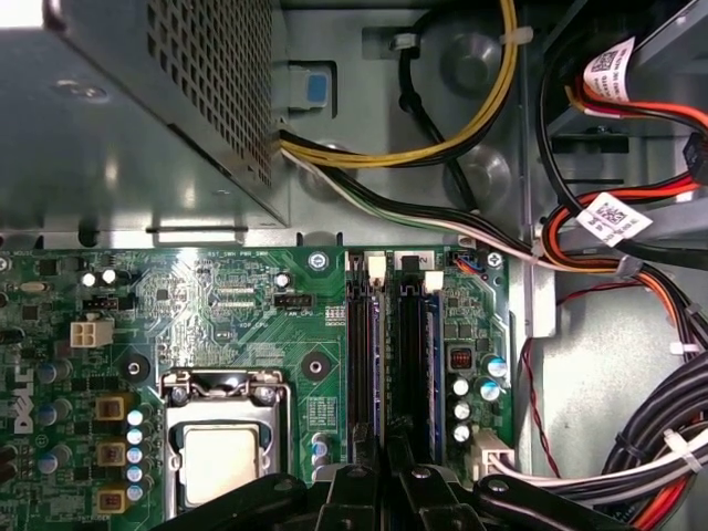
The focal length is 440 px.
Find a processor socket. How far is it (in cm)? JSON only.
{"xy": [220, 466], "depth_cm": 17.2}
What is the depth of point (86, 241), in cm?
18.7
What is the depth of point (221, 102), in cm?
9.5
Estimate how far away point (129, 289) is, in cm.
18.1
